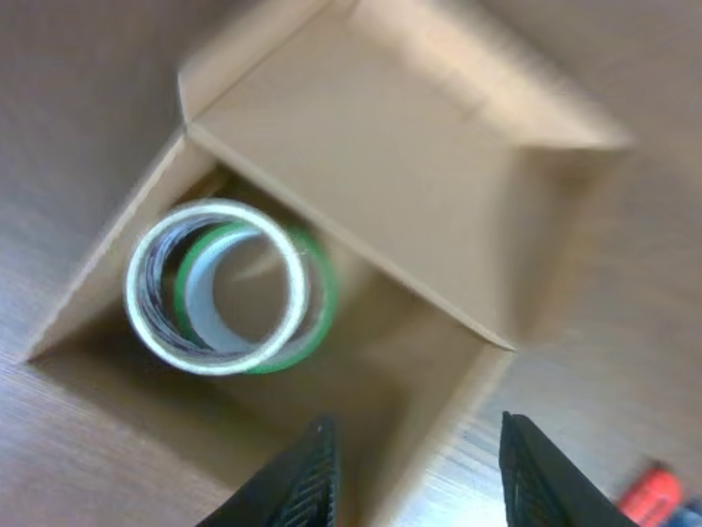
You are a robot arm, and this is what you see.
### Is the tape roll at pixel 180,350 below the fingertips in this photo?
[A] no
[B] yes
A

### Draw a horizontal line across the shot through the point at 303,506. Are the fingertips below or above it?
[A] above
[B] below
A

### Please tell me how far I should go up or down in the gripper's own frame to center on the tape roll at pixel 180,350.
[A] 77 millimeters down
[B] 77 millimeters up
A

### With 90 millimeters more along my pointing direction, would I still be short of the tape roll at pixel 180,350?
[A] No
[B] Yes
B

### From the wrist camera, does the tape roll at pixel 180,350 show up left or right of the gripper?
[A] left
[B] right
A

